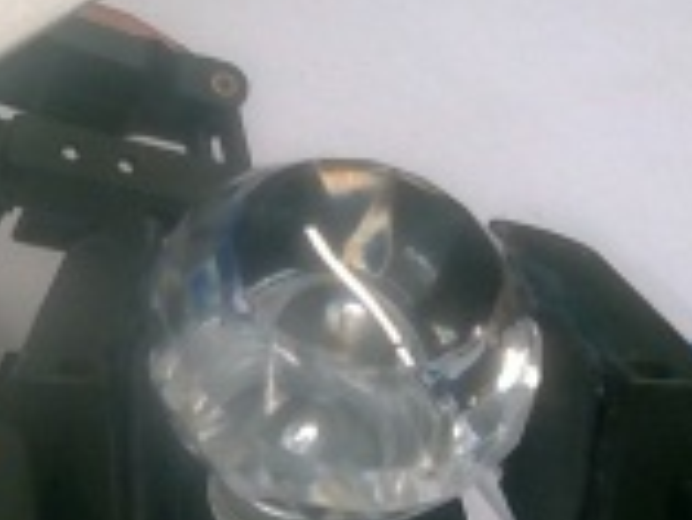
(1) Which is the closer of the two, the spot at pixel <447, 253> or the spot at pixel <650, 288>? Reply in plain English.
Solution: Of the spot at pixel <447, 253> and the spot at pixel <650, 288>, the camera is closer to the spot at pixel <447, 253>.
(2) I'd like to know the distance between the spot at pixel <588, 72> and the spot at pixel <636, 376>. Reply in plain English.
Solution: Straight-line distance, the spot at pixel <588, 72> to the spot at pixel <636, 376>: 34.5cm.
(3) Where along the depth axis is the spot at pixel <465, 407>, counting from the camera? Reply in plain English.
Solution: The spot at pixel <465, 407> lies at roughly 8.0cm from the camera.
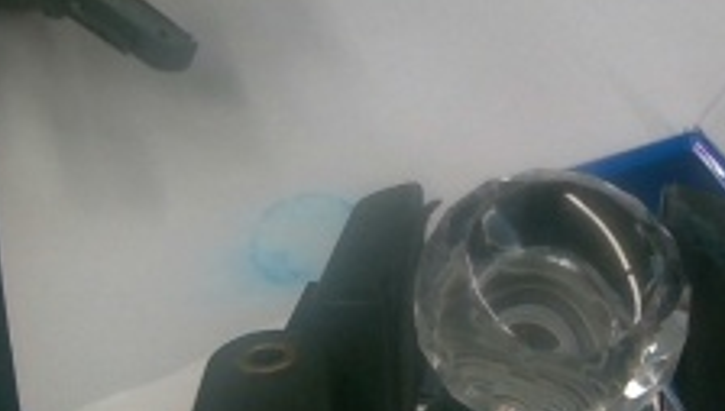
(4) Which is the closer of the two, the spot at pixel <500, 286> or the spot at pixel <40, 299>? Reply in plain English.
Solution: Of the spot at pixel <500, 286> and the spot at pixel <40, 299>, the camera is closer to the spot at pixel <500, 286>.
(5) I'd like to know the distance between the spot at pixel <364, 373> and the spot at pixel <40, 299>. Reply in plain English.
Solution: Straight-line distance, the spot at pixel <364, 373> to the spot at pixel <40, 299>: 21.9cm.
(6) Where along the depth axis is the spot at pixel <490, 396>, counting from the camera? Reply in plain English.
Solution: The spot at pixel <490, 396> lies at roughly 8.1cm from the camera.
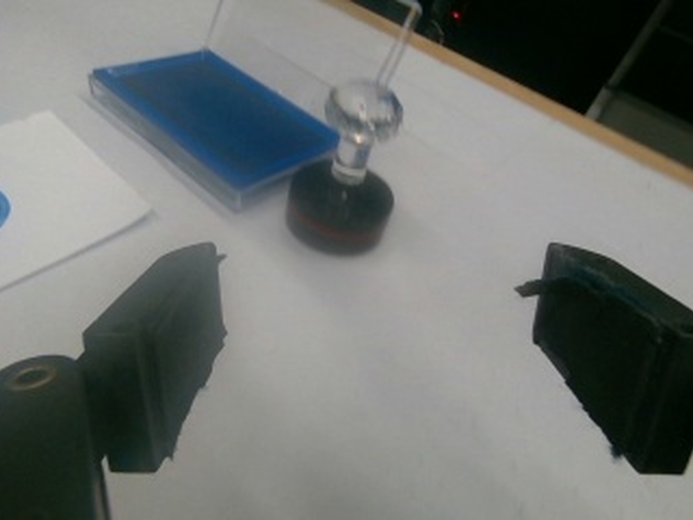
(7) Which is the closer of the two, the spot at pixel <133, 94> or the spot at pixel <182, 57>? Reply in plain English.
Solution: Of the spot at pixel <133, 94> and the spot at pixel <182, 57>, the camera is closer to the spot at pixel <133, 94>.
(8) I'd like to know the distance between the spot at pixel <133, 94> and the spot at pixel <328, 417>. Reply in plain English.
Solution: Straight-line distance, the spot at pixel <133, 94> to the spot at pixel <328, 417>: 21.6cm.
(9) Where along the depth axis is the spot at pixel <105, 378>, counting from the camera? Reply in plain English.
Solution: The spot at pixel <105, 378> lies at roughly 6.6cm from the camera.
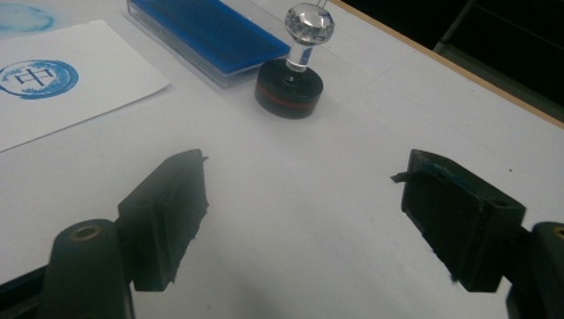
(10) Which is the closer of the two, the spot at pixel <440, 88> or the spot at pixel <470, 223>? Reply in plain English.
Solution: Of the spot at pixel <440, 88> and the spot at pixel <470, 223>, the camera is closer to the spot at pixel <470, 223>.
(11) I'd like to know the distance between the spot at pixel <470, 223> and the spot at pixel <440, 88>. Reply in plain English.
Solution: Straight-line distance, the spot at pixel <470, 223> to the spot at pixel <440, 88>: 32.7cm.
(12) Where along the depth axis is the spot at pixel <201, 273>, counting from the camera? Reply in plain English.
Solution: The spot at pixel <201, 273> lies at roughly 13.4cm from the camera.
